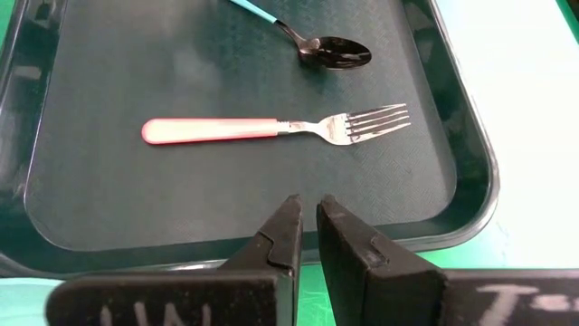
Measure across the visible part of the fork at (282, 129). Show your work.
Actual size ≈ 21.1 cm
Opposite edges: (143, 138), (408, 122)
Size in pixels = sqrt((408 - 143)^2 + (138 - 122)^2) = 265 px
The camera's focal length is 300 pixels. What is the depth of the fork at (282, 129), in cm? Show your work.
Distance = focal length * actual size / size in pixels = 300 * 21.1 / 265 = 23.9 cm
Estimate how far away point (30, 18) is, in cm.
22.0
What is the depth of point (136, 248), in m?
0.19
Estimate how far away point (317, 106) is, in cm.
24.6
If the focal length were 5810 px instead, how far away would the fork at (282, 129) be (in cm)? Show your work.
Distance = focal length * actual size / size in pixels = 5810 * 21.1 / 265 = 462.6 cm
